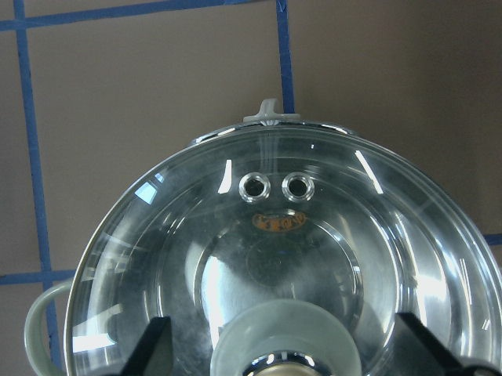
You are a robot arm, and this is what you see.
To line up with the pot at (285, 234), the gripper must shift right.
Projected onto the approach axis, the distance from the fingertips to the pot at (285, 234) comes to 9.8 centimeters.
